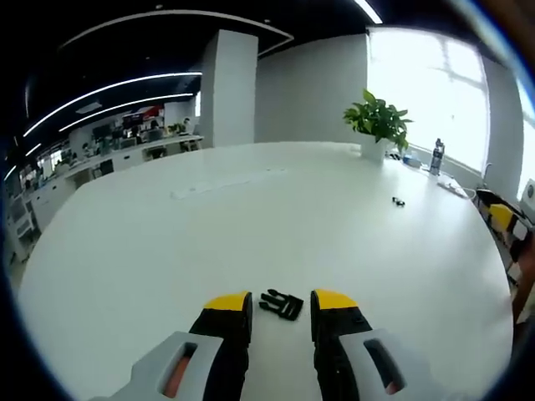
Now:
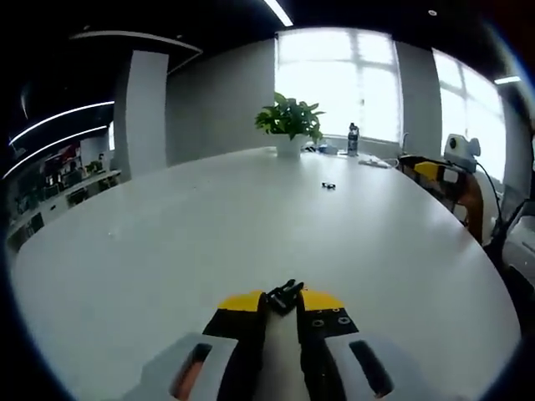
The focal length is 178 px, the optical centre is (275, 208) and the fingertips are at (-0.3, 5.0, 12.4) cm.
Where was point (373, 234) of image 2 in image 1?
[427, 268]
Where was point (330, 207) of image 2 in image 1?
[394, 227]
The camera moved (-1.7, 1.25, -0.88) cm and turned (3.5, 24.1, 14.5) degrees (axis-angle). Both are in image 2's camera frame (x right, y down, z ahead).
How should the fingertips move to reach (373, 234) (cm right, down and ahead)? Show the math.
Same point in image 1: (427, 268)
Lens distortion: too large to triangulate
Depth by eye ≈ 21.5 cm
Right of the camera ≈ 13.4 cm
Down from the camera ≈ 3.5 cm
Offset = (right, down, depth) − fingertips = (13.4, 3.5, 21.5) − (-0.3, 5.0, 12.4) = (13.7, -1.5, 9.1) cm
Between the fingers? no
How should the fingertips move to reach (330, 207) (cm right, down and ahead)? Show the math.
Same point in image 1: (394, 227)
Lens distortion: too large to triangulate
Depth by eye ≈ 30.7 cm
Right of the camera ≈ 9.9 cm
Down from the camera ≈ -0.2 cm
Offset = (right, down, depth) − fingertips = (9.9, -0.2, 30.7) − (-0.3, 5.0, 12.4) = (10.2, -5.2, 18.3) cm
Between the fingers? no
